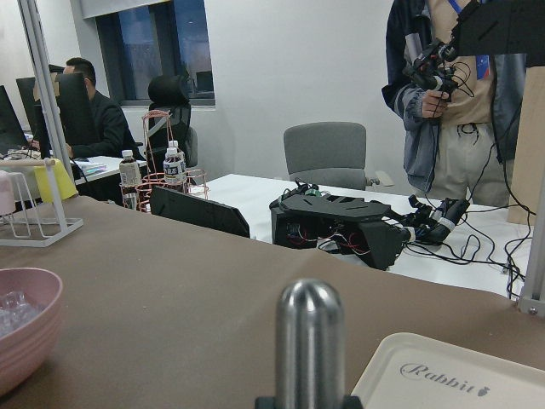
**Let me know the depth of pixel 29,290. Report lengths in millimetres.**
532 mm

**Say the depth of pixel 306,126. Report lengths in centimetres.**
205.2 cm

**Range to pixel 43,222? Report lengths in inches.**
37.3 in

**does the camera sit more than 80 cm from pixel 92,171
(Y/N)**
Y

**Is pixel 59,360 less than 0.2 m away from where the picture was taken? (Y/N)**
N

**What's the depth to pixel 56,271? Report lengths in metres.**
0.727 m

